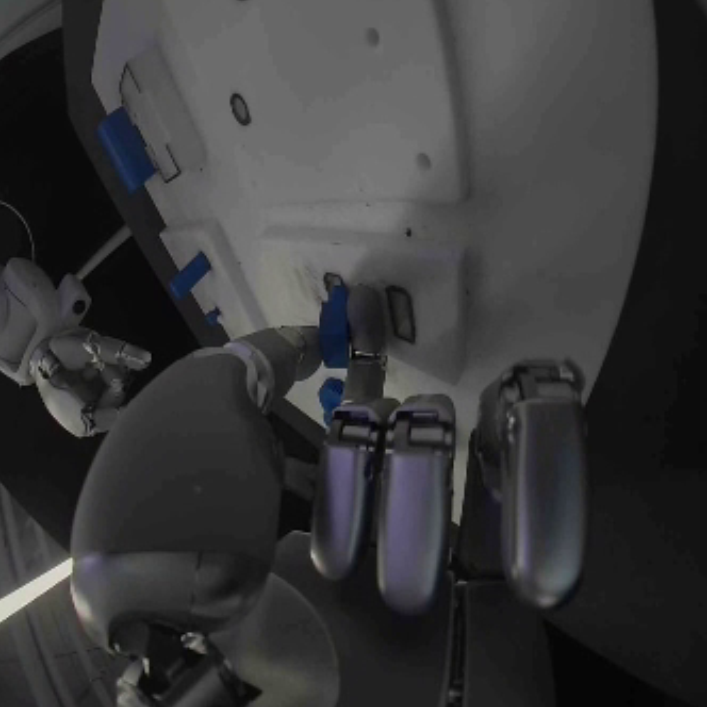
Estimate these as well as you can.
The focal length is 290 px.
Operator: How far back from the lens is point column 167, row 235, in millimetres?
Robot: 262 millimeters
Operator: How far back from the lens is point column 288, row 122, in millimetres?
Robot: 96 millimeters
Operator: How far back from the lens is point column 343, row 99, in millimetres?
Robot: 79 millimeters
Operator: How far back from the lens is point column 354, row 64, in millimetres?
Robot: 70 millimeters
